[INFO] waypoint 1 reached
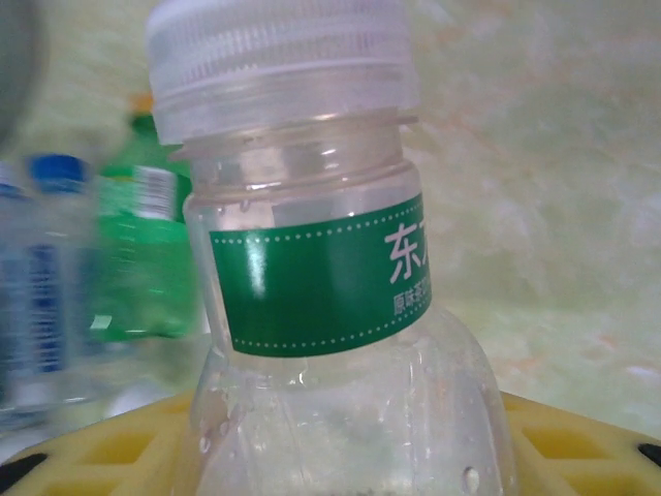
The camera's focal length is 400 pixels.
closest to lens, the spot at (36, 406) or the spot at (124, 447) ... The spot at (124, 447).
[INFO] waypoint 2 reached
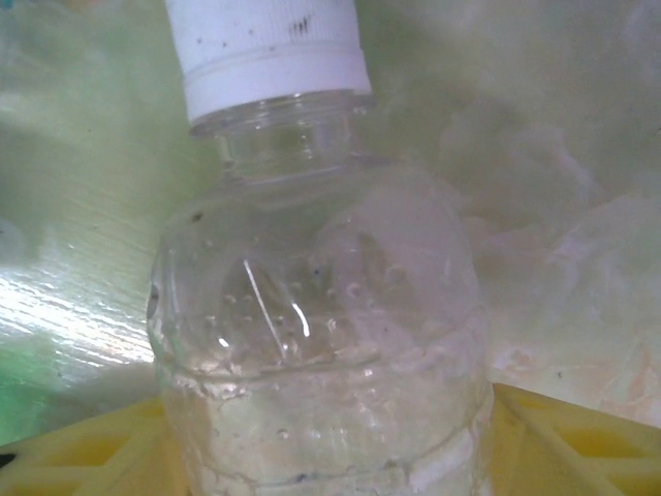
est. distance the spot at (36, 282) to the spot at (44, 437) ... 0.05 m.
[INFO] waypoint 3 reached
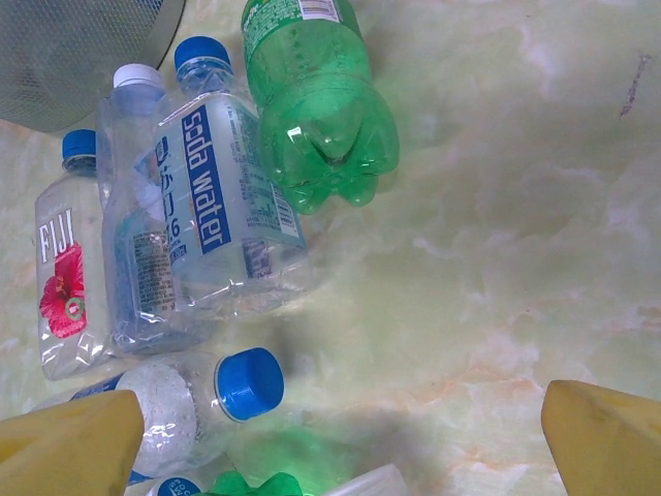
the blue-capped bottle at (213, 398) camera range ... 0.19 m.
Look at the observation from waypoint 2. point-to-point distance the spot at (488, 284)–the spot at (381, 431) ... 0.07 m.
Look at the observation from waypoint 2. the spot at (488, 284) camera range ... 0.12 m.
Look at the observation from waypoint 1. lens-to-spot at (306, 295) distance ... 0.07 m.
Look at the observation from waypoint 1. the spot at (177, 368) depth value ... 0.28 m.
